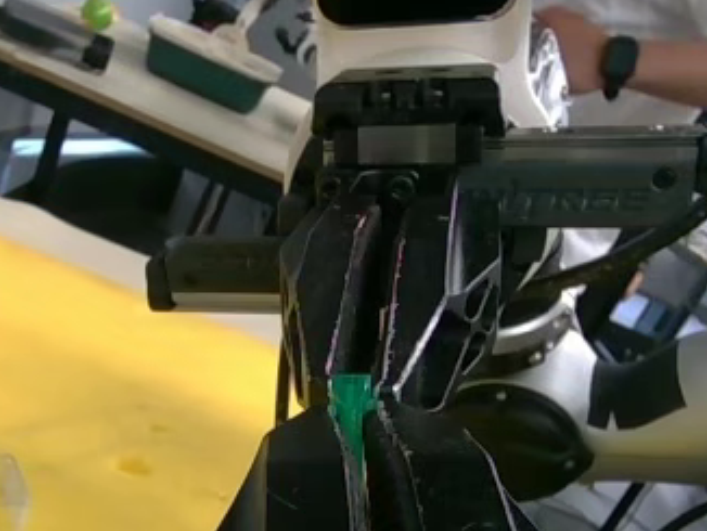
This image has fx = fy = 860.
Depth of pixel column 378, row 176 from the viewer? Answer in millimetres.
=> About 167 millimetres.
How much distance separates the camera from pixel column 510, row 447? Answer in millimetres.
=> About 276 millimetres.
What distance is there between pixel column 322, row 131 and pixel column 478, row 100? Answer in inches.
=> About 1.2 inches.
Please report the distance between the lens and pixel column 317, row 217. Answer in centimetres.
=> About 15.8 centimetres.
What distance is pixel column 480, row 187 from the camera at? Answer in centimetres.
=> About 16.4 centimetres.
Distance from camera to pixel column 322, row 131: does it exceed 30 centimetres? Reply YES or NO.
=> NO.
